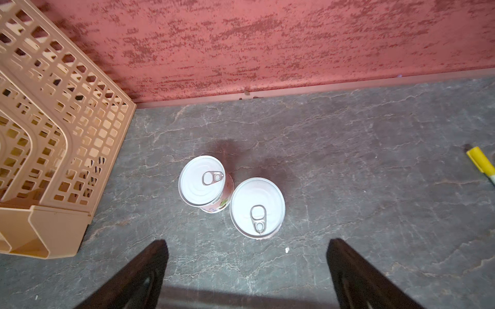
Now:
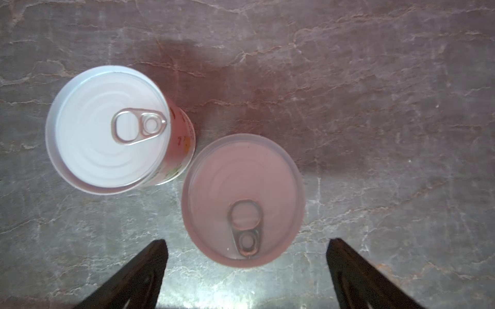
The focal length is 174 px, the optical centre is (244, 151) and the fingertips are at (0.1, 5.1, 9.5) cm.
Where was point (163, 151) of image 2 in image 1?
[222, 187]
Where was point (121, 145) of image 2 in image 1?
[205, 186]
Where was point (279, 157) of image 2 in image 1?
[272, 187]
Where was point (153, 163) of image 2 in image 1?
[217, 193]
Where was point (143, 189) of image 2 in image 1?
[207, 216]
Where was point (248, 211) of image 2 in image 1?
[259, 210]
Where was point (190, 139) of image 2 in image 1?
[232, 186]
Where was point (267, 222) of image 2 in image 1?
[269, 216]
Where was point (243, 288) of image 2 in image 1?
[264, 279]
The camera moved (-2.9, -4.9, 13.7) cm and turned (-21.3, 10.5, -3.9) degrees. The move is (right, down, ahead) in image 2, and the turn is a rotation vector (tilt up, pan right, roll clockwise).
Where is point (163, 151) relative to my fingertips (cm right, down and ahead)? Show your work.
Same point in image 1: (222, 187)
Lens distortion: small, but non-square pixels can throw off triangulation
Estimated depth ≈ 10.8 cm
Right of the camera = (x - centre x) · depth / focal length = (163 - 244) · 10.8 / 174 = -5.0 cm
Down from the camera = (y - centre y) · depth / focal length = (151 - 151) · 10.8 / 174 = 0.0 cm
Offset = (right, down, depth) - fingertips = (-5.0, 0.0, 10.8) - (0.1, 5.1, 9.5) = (-5.1, -5.1, 1.3) cm
Between the fingers? no
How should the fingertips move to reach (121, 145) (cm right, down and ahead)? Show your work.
Same point in image 1: (205, 186)
Lens distortion: small
Without the rotation = (205, 186) rotated by (21.3, -10.5, 3.9) degrees = (169, 116)
Parallax in x = 169 - 121 = 48 px
Pixels from centre = 169 - 244 = -75 px
Depth = (focal length · move right - pixels from centre · move ahead) / parallax = (174 · (-2.9) - (-75) · 13.7) / 48 = (-504.6 - (-1027.5)) / 48 = 522.9 / 48 = 10.9 cm
Right of the camera = (x - centre x) · depth / focal length = (121 - 244) · 10.9 / 174 = -7.7 cm
Down from the camera = (y - centre y) · depth / focal length = (145 - 151) · 10.9 / 174 = -0.4 cm
Offset = (right, down, depth) - fingertips = (-7.7, -0.4, 10.9) - (0.1, 5.1, 9.5) = (-7.8, -5.5, 1.4) cm
Between the fingers? no
